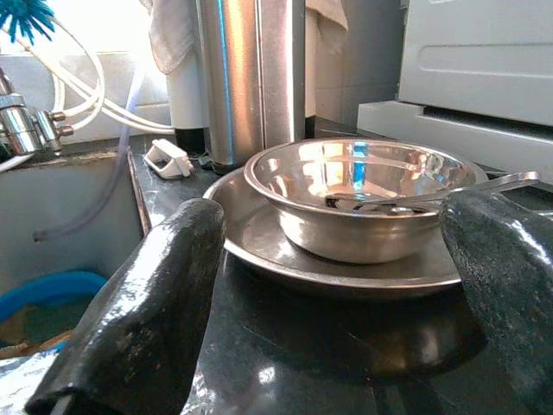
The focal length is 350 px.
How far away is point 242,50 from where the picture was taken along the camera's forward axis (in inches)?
12.71

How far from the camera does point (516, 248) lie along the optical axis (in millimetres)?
68

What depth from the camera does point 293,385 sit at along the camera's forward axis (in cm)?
13.7

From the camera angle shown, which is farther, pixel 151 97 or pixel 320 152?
pixel 151 97

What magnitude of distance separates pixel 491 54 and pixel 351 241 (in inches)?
13.55

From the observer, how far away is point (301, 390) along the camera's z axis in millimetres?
135

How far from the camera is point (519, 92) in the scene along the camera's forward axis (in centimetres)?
37.0

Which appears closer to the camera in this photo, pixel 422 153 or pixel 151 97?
pixel 422 153

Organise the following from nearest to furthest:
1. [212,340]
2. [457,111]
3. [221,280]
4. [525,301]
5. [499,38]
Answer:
[525,301] → [212,340] → [221,280] → [499,38] → [457,111]

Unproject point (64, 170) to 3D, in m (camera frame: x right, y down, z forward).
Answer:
(-0.291, -0.040, 0.463)

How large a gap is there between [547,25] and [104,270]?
64.1 cm

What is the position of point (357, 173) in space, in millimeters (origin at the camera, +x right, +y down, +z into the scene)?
(61, -21, 262)

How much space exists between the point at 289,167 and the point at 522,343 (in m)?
0.205

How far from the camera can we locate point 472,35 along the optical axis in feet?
1.336

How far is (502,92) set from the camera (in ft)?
1.263

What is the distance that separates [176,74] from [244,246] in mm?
281

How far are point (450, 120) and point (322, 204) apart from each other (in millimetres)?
296

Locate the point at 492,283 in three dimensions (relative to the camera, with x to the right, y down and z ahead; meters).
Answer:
(0.048, 0.019, 0.076)

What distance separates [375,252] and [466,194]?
4.10 inches

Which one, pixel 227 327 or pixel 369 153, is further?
pixel 369 153

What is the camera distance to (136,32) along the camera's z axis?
47.8 cm

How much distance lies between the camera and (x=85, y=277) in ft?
1.619

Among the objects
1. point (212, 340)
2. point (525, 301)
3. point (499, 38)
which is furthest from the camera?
point (499, 38)
